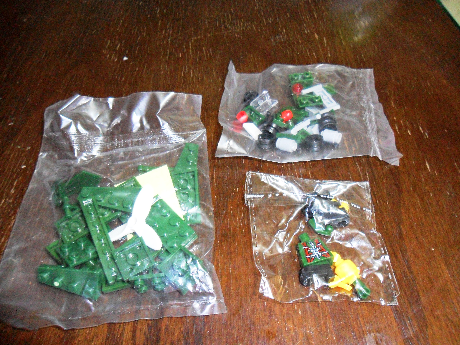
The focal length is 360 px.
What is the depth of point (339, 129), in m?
0.226
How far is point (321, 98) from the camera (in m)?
0.226
